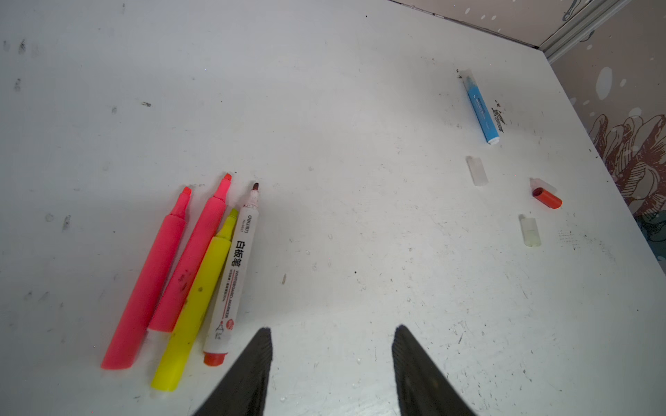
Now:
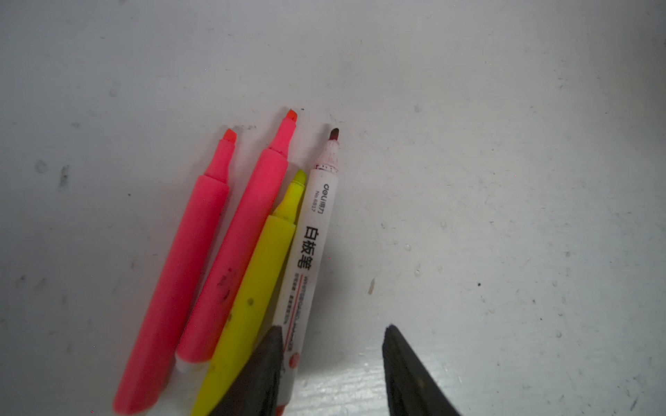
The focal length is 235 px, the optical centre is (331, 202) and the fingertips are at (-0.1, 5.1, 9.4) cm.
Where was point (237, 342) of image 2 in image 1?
[191, 315]
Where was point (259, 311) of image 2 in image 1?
[207, 295]
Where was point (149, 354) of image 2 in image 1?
[130, 328]
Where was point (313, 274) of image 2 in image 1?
[242, 269]
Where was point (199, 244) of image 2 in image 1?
[166, 257]
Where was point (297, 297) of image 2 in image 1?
[231, 284]
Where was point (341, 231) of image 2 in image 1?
[262, 245]
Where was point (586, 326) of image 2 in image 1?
[425, 293]
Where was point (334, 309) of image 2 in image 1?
[259, 295]
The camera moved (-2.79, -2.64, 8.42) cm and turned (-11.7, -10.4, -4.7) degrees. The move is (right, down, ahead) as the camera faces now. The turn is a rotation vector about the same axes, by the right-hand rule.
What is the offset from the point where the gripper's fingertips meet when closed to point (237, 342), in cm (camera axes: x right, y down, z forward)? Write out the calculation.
In image 1: (191, 315)
Lens distortion: small
Corrected for the turn = (191, 315) rotated by (11.7, 10.4, 4.7) degrees = (245, 246)
Shift in y = 246 − 342 = -96 px
Pixels from centre = 246 − 202 = 44 px
Depth = (focal length × move down − pixels from centre × move ahead) / shift = (235 × (-2.64) − 44 × 8.42) / (-96) = (-620.4 − 370.48) / (-96) = -990.88 / (-96) = 10.3 cm
Right of the camera ≈ -4.1 cm
Down from the camera ≈ 5.8 cm
From the fingertips = (right, down, depth) − fingertips = (-4.1, 5.8, 10.3) − (-0.1, 5.1, 9.4) = (-4.0, 0.7, 0.9) cm
Would closing now pinch that exact spot? maybe
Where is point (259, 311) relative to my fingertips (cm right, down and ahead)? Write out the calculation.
In image 1: (207, 295)
Lens distortion: small
Corrected for the turn = (207, 295) rotated by (11.7, 10.4, 4.7) degrees = (258, 231)
Shift in y = 231 − 311 = -80 px
Pixels from centre = 231 − 202 = 29 px
Depth = (focal length × move down − pixels from centre × move ahead) / shift = (235 × (-2.64) − 29 × 8.42) / (-80) = (-620.4 − 244.18) / (-80) = -864.58 / (-80) = 10.8 cm
Right of the camera ≈ -3.3 cm
Down from the camera ≈ 4.7 cm
From the fingertips = (right, down, depth) − fingertips = (-3.3, 4.7, 10.8) − (-0.1, 5.1, 9.4) = (-3.2, -0.4, 1.4) cm
Would closing now pinch that exact spot? maybe
